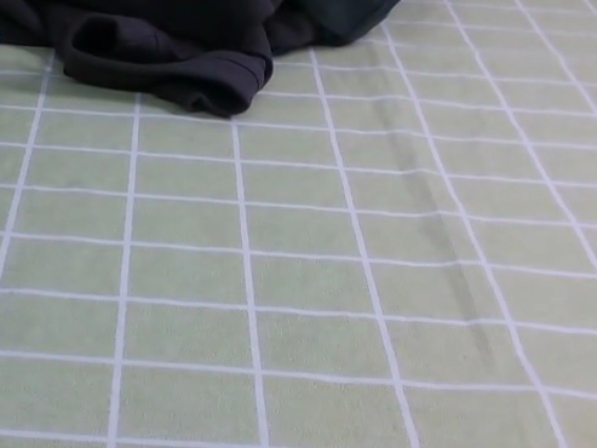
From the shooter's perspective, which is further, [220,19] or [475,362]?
[220,19]

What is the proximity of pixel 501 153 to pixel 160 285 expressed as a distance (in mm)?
211

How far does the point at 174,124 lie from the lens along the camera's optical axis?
54.6 centimetres

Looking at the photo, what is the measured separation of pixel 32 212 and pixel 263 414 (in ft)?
0.503

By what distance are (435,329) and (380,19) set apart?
274 mm

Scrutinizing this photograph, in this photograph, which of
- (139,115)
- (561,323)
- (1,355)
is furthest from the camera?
(139,115)

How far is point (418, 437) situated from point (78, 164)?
0.216m

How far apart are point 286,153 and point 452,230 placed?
0.092 m

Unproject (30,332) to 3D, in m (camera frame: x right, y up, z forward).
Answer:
(-0.096, -0.039, 0.386)

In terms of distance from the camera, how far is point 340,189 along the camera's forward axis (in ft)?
1.668

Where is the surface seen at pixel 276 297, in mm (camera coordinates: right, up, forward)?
(-8, -28, 427)

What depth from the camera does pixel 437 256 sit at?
1.538ft

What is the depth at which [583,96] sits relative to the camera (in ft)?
2.068

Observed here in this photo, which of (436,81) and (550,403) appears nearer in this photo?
(550,403)

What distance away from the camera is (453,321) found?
42.8cm

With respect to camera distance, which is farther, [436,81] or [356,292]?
[436,81]

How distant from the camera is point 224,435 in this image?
353 millimetres

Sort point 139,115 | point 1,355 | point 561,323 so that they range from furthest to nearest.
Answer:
point 139,115
point 561,323
point 1,355

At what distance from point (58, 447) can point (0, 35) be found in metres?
0.329

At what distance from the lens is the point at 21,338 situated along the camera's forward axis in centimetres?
38.2

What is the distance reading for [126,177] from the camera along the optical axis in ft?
1.617

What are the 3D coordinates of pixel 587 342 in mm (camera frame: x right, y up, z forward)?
(106, -45, 427)

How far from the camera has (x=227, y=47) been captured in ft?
1.878
